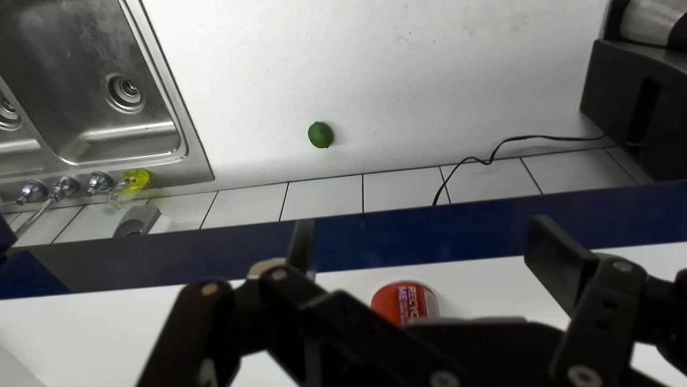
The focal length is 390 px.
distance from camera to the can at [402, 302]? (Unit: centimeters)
30.7 centimeters
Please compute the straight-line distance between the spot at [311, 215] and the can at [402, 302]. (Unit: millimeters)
661 millimeters
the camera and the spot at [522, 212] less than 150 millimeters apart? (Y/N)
N
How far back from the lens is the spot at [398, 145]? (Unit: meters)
0.998 meters
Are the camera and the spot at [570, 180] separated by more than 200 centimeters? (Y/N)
N
